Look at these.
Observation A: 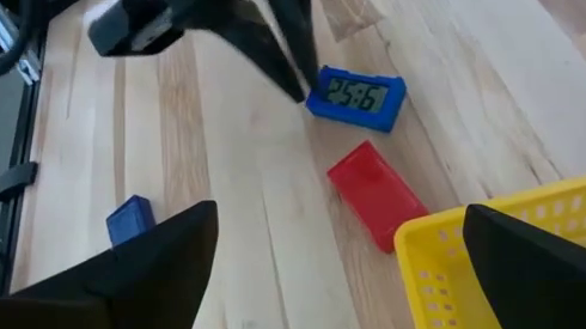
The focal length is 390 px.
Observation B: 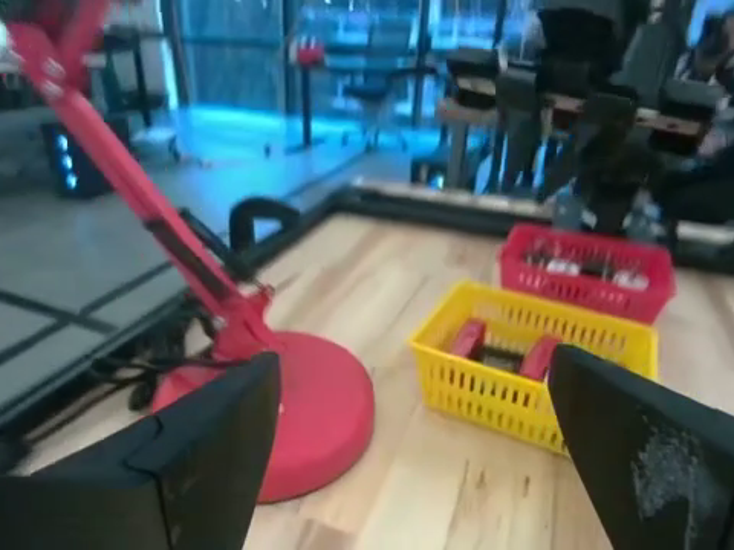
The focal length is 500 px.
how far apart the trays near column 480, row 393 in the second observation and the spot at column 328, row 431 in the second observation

Around 102 millimeters

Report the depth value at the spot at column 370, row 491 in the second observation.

Around 292 millimeters

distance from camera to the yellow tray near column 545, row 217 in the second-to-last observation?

Around 167 millimeters

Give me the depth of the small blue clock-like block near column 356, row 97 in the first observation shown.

Around 263 millimeters

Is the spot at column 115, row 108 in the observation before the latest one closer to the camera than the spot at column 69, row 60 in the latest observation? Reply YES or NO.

NO

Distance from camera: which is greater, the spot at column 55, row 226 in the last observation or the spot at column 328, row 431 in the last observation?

The spot at column 55, row 226 in the last observation

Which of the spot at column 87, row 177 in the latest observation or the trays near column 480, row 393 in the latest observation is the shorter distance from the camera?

The trays near column 480, row 393 in the latest observation

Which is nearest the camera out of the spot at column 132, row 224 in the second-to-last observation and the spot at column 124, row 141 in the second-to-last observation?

The spot at column 132, row 224 in the second-to-last observation

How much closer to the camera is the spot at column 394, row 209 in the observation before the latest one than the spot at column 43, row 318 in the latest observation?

1880 millimeters

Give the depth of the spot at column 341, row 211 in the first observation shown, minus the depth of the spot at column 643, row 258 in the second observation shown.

-237 millimeters

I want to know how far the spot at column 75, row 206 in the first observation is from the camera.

Around 377 millimeters

